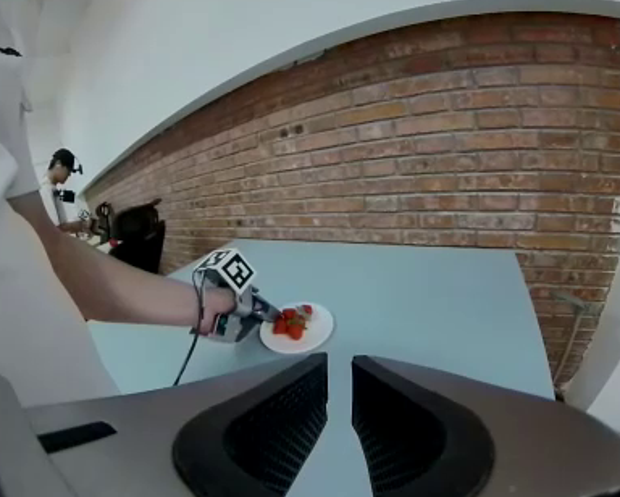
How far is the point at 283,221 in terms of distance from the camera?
3.401 feet

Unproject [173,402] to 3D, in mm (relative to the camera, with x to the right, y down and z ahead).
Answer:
(-46, 51, 70)

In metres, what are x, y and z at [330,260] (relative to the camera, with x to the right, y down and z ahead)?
(0.065, 0.040, 0.797)

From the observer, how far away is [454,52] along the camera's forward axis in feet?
1.538

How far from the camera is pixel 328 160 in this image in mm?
814

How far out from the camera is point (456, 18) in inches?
16.59

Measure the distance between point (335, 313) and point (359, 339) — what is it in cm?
10.3

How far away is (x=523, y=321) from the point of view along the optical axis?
0.353 meters

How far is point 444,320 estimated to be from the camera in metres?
0.431

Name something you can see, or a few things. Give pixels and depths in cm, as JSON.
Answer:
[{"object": "plate", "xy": [309, 333], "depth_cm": 49.2}]

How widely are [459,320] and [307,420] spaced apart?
1.445 feet

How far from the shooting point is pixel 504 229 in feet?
1.910

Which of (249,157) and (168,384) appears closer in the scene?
(168,384)

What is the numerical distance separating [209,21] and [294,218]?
0.849 m

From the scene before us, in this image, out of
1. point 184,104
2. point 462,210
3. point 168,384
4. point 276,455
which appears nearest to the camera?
point 276,455

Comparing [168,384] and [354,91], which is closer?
[168,384]

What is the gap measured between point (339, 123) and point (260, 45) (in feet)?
1.184

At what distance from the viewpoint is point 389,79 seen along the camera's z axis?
59.7cm
